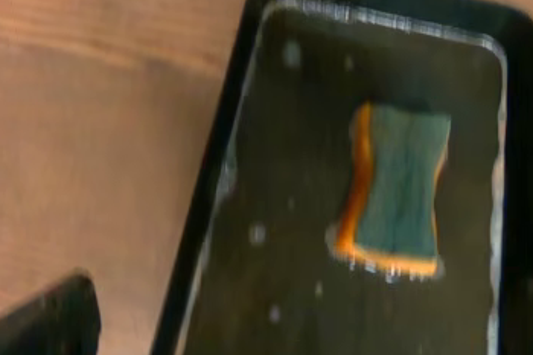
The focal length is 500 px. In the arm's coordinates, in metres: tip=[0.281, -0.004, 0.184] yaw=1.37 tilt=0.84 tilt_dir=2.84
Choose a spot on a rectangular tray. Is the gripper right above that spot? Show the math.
Rectangular tray: pixel (288, 326)
Where the gripper would land: (262, 316)
Gap right in the picture: about 0.014 m
Gap up in the picture: about -0.005 m
Picture right, in the arm's axes = (cos(yaw), sin(yaw)) = (cos(1.37), sin(1.37)) = (0.199, 0.980)
Picture up, in the arm's axes = (-sin(yaw), cos(yaw)) = (-0.980, 0.199)
Move = gap right * picture right + gap up * picture up = 0.014 * (0.199, 0.980) + (-0.005) * (-0.980, 0.199) = (0.008, 0.013) m
Target = tip + move = (0.281, -0.004) + (0.008, 0.013) = (0.289, 0.009) m
Length of the move = sqrt(0.008^2 + 0.013^2) = 0.015 m
Lined up (within 0.02 m)? 0.015 < 0.02, so yes
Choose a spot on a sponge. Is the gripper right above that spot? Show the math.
Sponge: pixel (386, 230)
Where the gripper would land: (262, 316)
Gap right in the picture: about 0.068 m
Gap up in the picture: about 0.047 m
Picture right, in the arm's axes = (cos(yaw), sin(yaw)) = (cos(1.37), sin(1.37)) = (0.199, 0.980)
Picture up, in the arm's axes = (-sin(yaw), cos(yaw)) = (-0.980, 0.199)
Move = gap right * picture right + gap up * picture up = 0.068 * (0.199, 0.980) + 0.047 * (-0.980, 0.199) = (-0.033, 0.076) m
Target = tip + move = (0.281, -0.004) + (-0.033, 0.076) = (0.248, 0.072) m
Length of the move = sqrt((-0.033)^2 + 0.076^2) = 0.083 m
Lined up (within 0.02 m)? 0.083 >= 0.02, so no
